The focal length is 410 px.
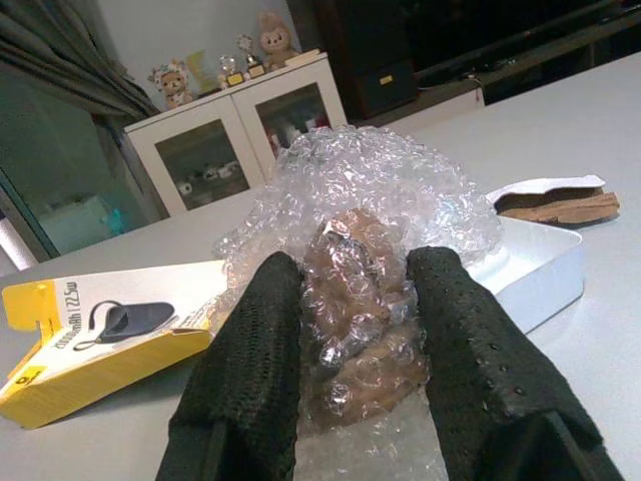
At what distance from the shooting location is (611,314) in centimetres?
18.7

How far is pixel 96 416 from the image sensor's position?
0.246 meters

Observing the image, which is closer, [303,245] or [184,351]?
[303,245]

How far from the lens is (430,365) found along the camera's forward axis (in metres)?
0.081

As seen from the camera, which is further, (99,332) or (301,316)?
(99,332)

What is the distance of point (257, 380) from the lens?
0.060 m

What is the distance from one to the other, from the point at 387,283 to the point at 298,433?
0.038m

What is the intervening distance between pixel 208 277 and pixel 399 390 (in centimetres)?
22.1

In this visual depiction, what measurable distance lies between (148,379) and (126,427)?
3.7cm

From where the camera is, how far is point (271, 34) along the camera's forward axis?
1.511 metres

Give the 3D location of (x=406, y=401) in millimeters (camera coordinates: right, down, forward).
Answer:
(17, 34, 86)

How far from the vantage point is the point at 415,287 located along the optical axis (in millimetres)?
91

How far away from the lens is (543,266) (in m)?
0.187

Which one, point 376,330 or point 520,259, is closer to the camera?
point 376,330

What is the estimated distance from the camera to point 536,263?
8.00 inches

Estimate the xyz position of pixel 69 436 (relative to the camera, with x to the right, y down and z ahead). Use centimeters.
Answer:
(-15.0, 11.5, 23.7)

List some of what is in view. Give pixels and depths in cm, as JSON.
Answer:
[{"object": "bubble wrap", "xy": [361, 251], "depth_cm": 9.6}]

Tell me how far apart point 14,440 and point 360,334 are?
0.921 ft
